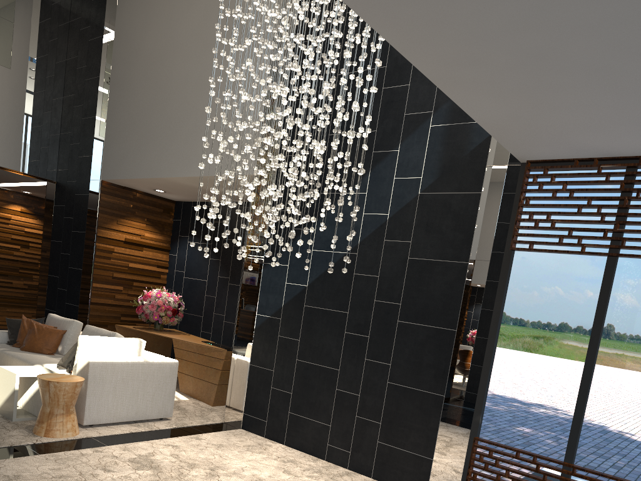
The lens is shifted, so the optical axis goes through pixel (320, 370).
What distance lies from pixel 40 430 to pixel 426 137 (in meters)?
4.24

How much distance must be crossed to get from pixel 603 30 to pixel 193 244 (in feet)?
9.53

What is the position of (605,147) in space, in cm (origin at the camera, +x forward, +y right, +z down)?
(350, 185, -144)

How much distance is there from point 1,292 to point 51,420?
776 centimetres

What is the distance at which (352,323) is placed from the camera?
5124 millimetres

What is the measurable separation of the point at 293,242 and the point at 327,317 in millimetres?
905

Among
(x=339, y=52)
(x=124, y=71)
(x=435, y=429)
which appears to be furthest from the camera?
(x=124, y=71)

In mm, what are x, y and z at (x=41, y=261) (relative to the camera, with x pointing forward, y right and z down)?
(9008, -4664, -1814)

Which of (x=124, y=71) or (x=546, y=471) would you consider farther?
(x=124, y=71)

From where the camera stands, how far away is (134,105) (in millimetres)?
7293

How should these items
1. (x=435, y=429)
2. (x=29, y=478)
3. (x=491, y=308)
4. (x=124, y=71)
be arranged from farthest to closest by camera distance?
1. (x=124, y=71)
2. (x=435, y=429)
3. (x=491, y=308)
4. (x=29, y=478)

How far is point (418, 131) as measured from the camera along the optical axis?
4.68 meters

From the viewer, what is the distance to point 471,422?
4.41 meters

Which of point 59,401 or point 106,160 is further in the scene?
point 106,160

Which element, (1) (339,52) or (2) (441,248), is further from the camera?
(1) (339,52)

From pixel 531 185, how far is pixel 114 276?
20.8ft

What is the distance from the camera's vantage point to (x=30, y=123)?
8.21 meters

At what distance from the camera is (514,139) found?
3.61m

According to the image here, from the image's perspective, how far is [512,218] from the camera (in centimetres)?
412

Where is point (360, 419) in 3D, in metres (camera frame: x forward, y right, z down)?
(5.07, 0.37, 0.47)

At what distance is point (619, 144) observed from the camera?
3419 mm

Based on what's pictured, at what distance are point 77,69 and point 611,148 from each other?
26.1 feet

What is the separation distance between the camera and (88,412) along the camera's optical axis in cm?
519
